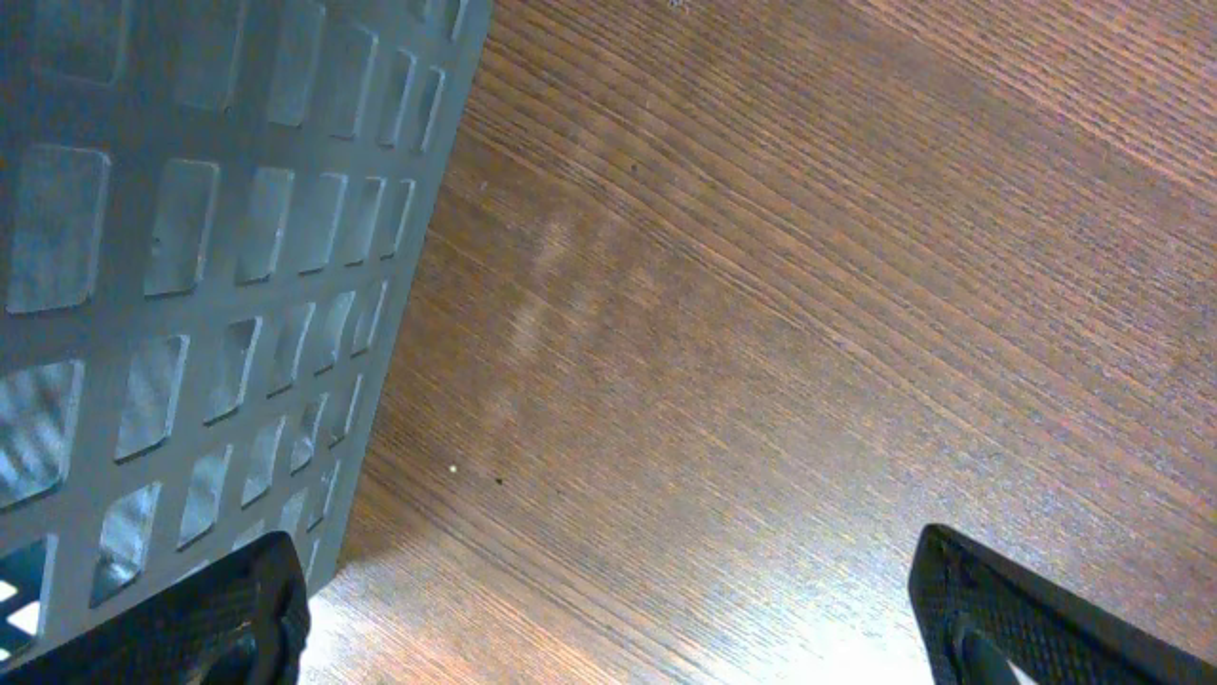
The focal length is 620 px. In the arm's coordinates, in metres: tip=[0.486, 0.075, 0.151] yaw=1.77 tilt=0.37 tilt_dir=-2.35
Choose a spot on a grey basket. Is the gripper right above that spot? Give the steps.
Grey basket: at (231, 130)
Spot straight below the gripper: (691, 371)
Offset right in the picture ~ -0.076 m
Offset up in the picture ~ 0.068 m
Picture right, in the arm's axes = (cos(yaw), sin(yaw)) = (cos(1.77), sin(1.77)) = (-0.198, 0.980)
Picture up, in the arm's axes = (-sin(yaw), cos(yaw)) = (-0.980, -0.198)
Move = offset right * picture right + offset up * picture up = -0.076 * (-0.198, 0.980) + 0.068 * (-0.980, -0.198) = (-0.052, -0.088) m
Goal = tip + move = (0.486, 0.075) + (-0.052, -0.088) = (0.434, -0.013) m
Distance to move = sqrt((-0.052)**2 + (-0.088)**2) = 0.102 m
Lined up (within 0.02 m)? 0.102 >= 0.02, so no
